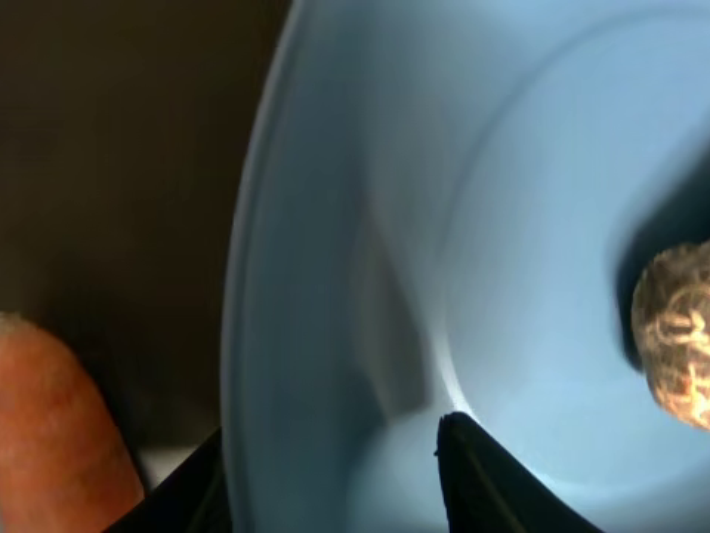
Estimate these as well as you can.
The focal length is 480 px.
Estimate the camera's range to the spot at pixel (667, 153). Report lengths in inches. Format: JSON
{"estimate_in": 4}
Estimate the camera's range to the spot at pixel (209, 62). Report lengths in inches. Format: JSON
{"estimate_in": 3}
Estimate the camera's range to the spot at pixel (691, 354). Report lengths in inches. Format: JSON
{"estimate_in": 4}
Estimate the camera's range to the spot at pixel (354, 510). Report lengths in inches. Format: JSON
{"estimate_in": 4}
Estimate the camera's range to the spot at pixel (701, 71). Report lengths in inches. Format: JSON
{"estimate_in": 4}
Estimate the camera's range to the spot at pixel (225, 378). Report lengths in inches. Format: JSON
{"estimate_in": 4}
